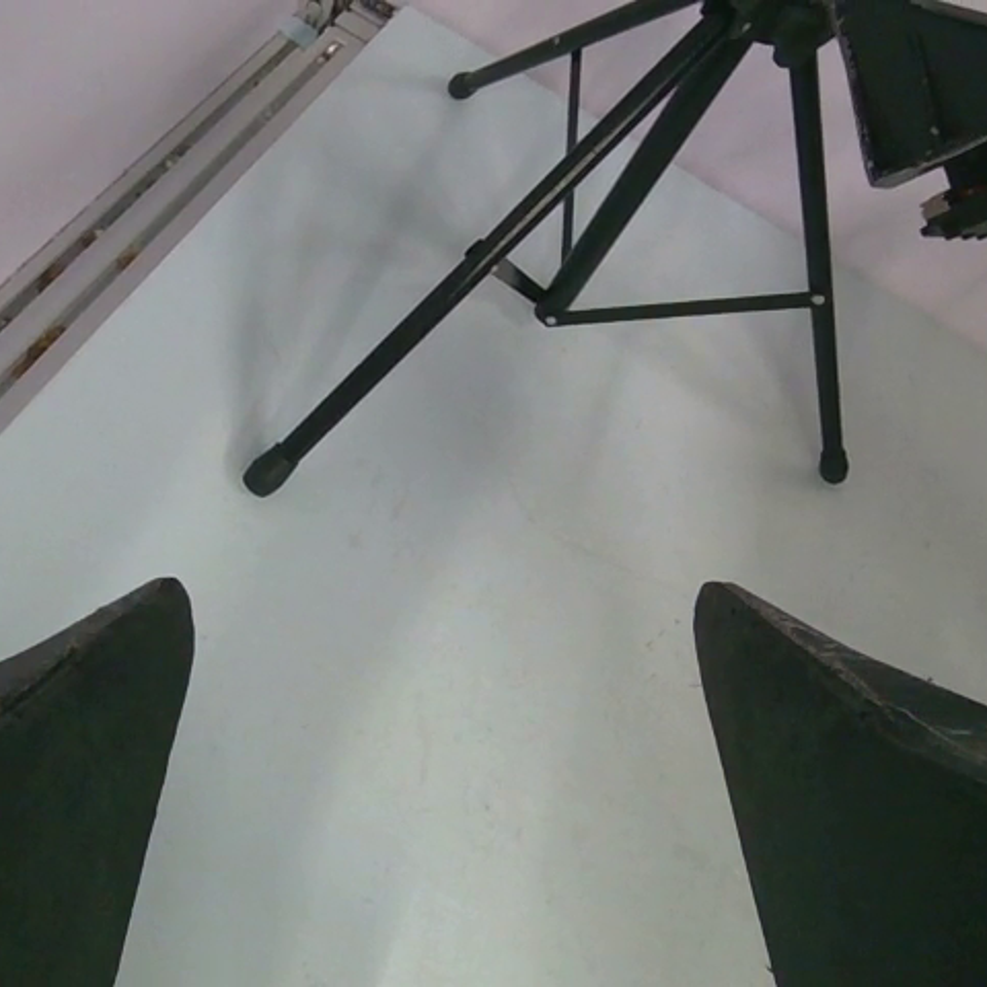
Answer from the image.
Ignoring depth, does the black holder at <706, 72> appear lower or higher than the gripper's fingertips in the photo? higher
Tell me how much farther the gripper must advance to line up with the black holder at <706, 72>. about 0.331 m
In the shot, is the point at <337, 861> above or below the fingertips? below
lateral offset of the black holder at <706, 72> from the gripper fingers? 0.124 m to the right
